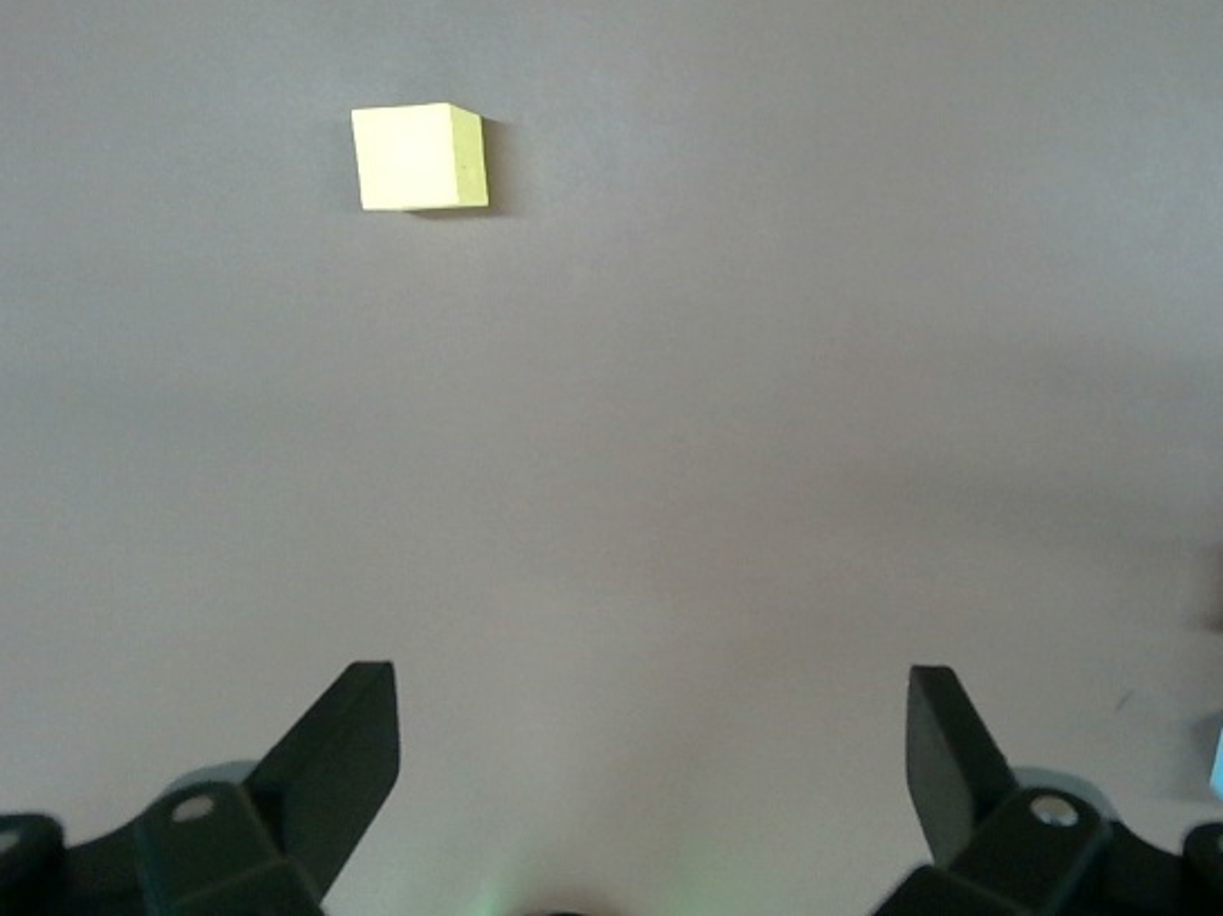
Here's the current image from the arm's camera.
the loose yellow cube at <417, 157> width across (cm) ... 8
